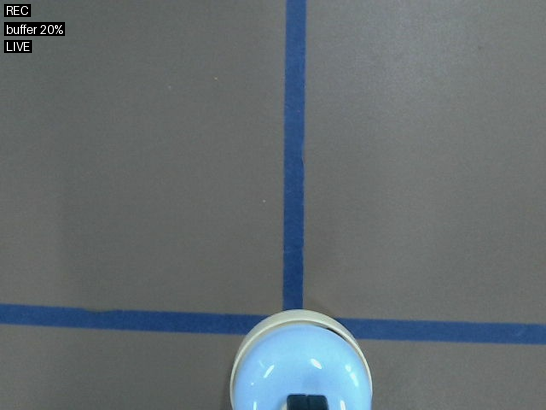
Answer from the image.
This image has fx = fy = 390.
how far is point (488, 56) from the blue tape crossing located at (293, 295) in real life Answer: 15.0 centimeters
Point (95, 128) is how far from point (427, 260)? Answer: 17.6 centimeters
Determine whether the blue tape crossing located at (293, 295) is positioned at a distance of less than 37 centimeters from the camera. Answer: yes
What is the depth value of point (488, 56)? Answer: 19.2 centimeters
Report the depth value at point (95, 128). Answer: 19.6 centimeters
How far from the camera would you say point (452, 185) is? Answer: 19.1 centimeters
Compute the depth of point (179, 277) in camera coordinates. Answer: 19.3 centimeters
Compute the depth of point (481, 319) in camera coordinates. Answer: 19.0 centimeters
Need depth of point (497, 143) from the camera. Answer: 19.1 centimeters
